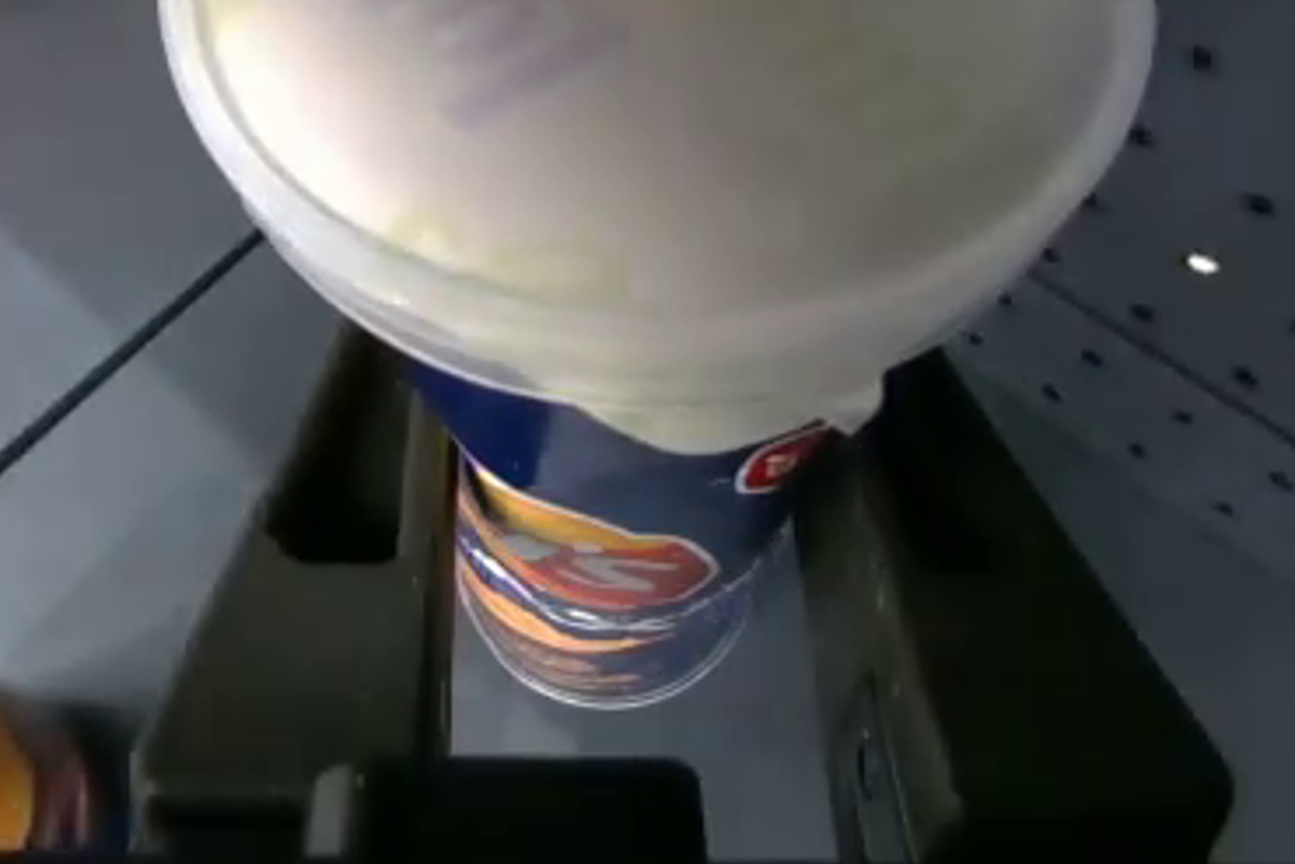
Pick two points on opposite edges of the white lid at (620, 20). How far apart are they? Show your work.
Physical size ≈ 6.1 cm
Opposite edges: (166, 20), (1149, 20)
Size in the image = 1149 − 166 = 983 px
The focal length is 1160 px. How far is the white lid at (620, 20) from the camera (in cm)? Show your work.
Distance = focal length × physical size ÷ size in the image = 1160 × 6.1 ÷ 983 = 7.2 cm
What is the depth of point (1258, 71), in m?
0.204
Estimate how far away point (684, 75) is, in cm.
6.8
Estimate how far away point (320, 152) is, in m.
0.068
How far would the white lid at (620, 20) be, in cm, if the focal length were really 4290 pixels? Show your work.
Distance = focal length × physical size ÷ size in the image = 4290 × 6.1 ÷ 983 = 26.6 cm
